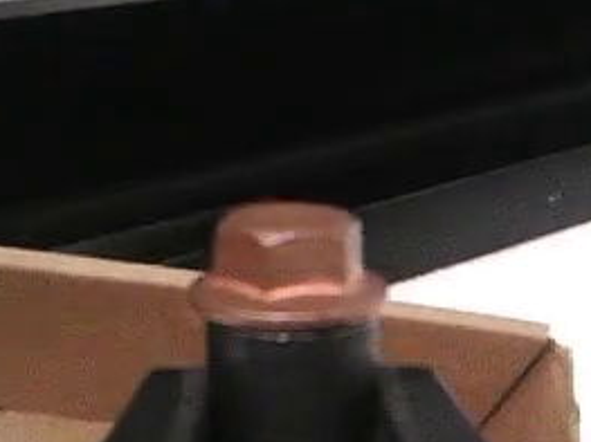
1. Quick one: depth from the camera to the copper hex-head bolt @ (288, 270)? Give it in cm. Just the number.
10.5
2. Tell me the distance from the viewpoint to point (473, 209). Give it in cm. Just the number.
31.7
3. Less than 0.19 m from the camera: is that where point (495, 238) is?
no
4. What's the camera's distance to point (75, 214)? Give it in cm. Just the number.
26.2
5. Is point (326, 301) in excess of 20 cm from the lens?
no
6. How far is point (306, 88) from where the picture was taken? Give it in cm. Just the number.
28.1
